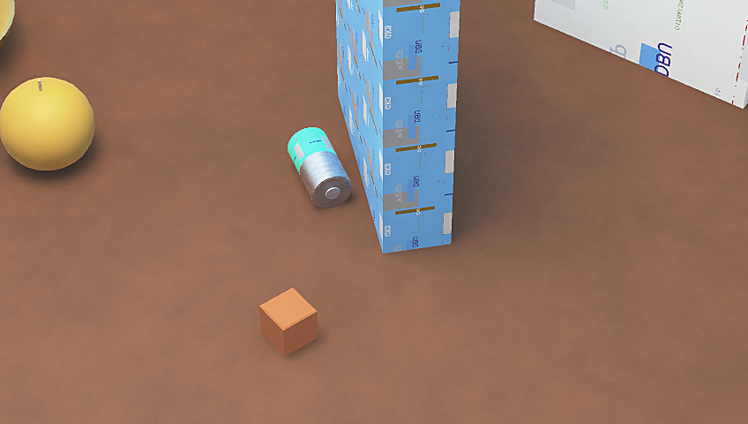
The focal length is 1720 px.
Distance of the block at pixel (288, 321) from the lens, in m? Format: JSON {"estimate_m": 1.21}
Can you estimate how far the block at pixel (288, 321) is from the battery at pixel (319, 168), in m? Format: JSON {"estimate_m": 0.16}
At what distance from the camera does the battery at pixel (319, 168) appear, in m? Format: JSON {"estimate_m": 1.32}
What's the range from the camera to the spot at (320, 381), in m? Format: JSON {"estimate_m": 1.21}
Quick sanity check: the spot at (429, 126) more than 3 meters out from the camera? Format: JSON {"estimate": false}
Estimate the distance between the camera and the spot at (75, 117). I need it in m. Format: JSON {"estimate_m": 1.33}
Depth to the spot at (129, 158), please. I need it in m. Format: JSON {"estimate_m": 1.38}
